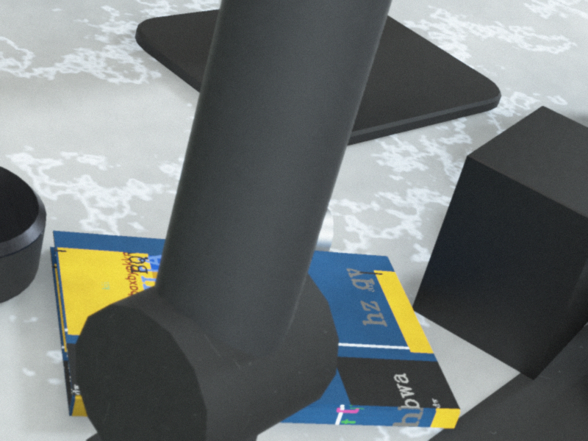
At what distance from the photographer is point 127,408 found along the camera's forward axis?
411 mm

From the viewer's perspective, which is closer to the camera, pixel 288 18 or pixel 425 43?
pixel 288 18

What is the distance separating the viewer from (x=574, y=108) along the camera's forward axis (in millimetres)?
927

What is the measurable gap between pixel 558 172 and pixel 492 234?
0.144 ft

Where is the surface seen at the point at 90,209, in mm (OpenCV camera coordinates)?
(-105, -6, 662)

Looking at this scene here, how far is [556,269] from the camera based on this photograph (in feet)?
1.973

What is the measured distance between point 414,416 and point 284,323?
0.607ft

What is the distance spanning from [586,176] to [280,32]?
1.022ft

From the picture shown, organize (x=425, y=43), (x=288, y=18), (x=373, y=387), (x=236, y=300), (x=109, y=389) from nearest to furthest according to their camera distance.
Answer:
(x=288, y=18)
(x=236, y=300)
(x=109, y=389)
(x=373, y=387)
(x=425, y=43)

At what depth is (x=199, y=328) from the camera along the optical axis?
1.295 ft

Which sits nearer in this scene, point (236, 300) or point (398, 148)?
point (236, 300)

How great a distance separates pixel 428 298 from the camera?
0.646 metres

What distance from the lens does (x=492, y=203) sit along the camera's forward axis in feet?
1.996

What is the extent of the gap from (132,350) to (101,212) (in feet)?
0.884

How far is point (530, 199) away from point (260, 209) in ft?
0.837

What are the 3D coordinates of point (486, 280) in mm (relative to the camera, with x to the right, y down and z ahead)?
(94, 29, 624)

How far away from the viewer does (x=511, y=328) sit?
0.626 metres

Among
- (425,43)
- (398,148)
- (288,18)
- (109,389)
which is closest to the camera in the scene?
(288,18)

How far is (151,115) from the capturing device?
0.763 meters

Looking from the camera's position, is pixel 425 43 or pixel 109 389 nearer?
pixel 109 389

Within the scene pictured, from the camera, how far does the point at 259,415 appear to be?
40.9cm

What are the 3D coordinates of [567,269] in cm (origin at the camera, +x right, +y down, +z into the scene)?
(12.8, 2.3, 59.8)

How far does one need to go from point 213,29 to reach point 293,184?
512 millimetres
